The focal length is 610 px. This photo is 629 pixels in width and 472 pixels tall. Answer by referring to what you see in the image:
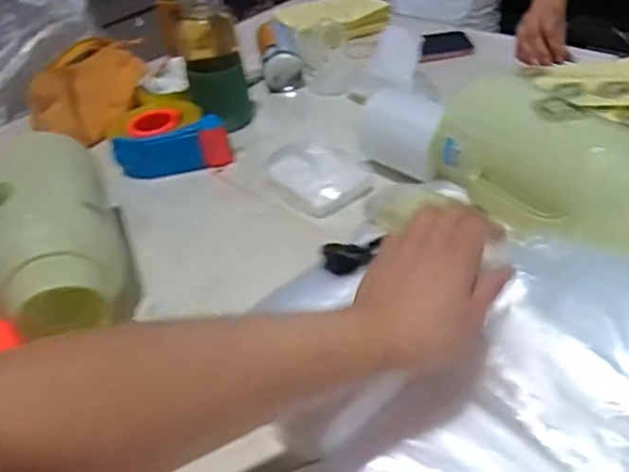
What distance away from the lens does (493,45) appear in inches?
40.11

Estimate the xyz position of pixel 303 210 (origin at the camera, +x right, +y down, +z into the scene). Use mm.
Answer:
(-13, -31, 728)

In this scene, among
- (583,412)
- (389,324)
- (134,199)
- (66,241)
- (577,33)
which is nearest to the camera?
(389,324)

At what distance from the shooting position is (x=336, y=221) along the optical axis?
2.375ft

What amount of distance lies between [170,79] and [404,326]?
72.8 centimetres

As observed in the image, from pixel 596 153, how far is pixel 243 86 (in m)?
0.529

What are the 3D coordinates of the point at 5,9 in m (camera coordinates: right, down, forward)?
(-0.577, -0.422, 1.159)

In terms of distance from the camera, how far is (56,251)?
0.570 metres

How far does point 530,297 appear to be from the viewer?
0.472 meters

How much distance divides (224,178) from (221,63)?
0.184m

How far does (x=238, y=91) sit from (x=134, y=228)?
27.5cm

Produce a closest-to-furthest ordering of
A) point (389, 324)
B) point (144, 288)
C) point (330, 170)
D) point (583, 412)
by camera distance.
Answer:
point (389, 324)
point (583, 412)
point (144, 288)
point (330, 170)

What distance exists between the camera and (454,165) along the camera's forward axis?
66.4 cm

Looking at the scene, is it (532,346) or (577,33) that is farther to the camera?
(577,33)

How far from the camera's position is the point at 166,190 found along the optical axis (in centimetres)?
83.4

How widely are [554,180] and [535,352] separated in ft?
0.683

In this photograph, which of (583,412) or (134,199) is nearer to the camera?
(583,412)

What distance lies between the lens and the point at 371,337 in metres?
0.365

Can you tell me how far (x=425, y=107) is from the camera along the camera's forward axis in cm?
83.2

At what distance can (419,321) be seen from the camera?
0.379 m

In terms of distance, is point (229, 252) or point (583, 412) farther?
point (229, 252)

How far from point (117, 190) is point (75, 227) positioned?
25.6 centimetres

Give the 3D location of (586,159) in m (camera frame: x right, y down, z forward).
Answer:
(0.253, -0.071, 0.563)
